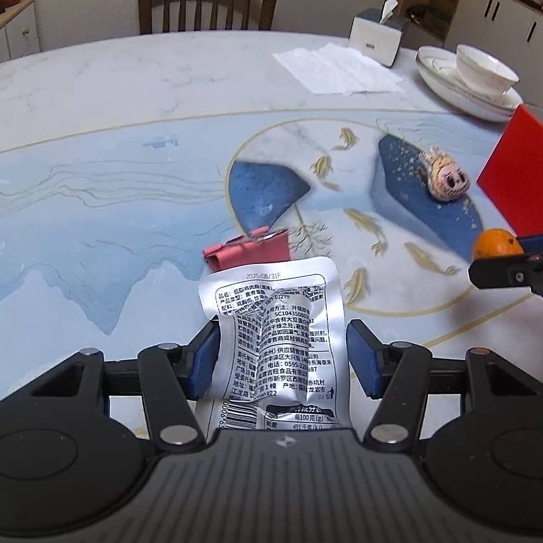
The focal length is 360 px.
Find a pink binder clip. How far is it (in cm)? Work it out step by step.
Position in the image: (248, 253)
Opposite edges: (203, 255), (288, 241)
Apparent size = sqrt((288 - 203)^2 + (255 - 241)^2) = 86 px
True size: about 5.8 cm
Distance = focal length * true size / apparent size = 360 * 5.8 / 86 = 24.3 cm
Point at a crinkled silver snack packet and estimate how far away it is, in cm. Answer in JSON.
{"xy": [274, 321], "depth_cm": 14.9}
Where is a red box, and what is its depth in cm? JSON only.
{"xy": [538, 182], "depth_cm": 28.2}
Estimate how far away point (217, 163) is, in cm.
31.2
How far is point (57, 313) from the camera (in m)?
0.197
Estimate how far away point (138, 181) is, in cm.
28.5
